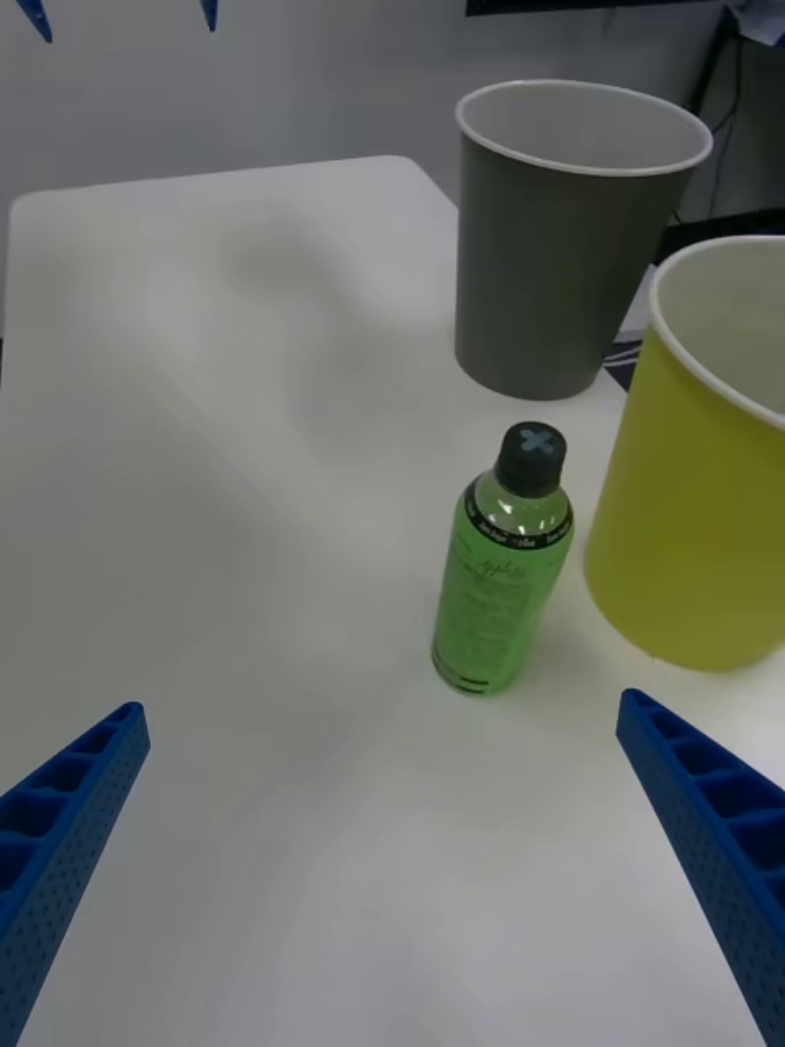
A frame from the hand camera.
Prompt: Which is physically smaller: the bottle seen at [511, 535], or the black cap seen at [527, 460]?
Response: The black cap

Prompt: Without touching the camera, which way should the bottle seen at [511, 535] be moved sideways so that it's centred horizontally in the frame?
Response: Left

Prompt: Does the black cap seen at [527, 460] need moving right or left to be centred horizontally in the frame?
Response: Left

